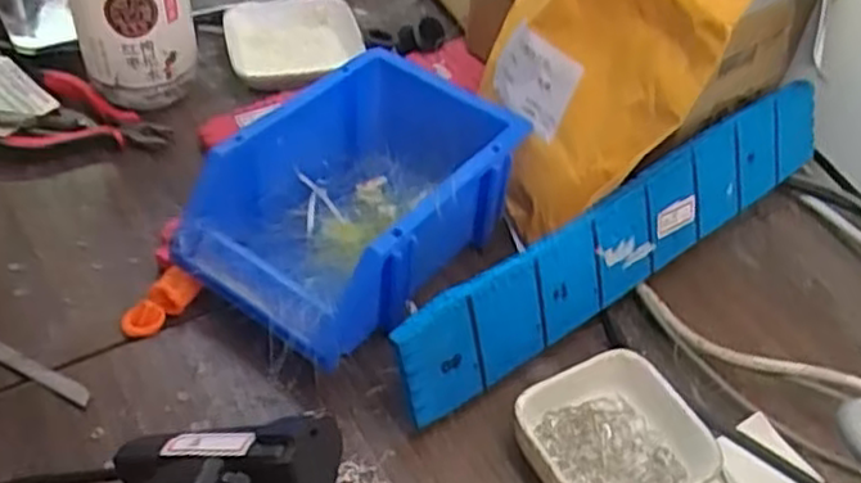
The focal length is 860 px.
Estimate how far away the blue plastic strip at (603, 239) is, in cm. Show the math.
Opposite edges: (402, 379), (812, 104)
Physical size ≈ 29.2 cm
Size in the image = √((812 − 402)² + (379 − 104)²) = 494 px
Depth = focal length × physical size / size in the image = 860 × 29.2 / 494 = 50.8 cm
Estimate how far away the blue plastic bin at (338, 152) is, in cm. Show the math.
Opposite edges: (435, 75), (257, 321)
Physical size ≈ 18.0 cm
Size in the image = √((435 − 257)² + (321 − 75)²) = 304 px
Depth = focal length × physical size / size in the image = 860 × 18.0 / 304 = 50.9 cm
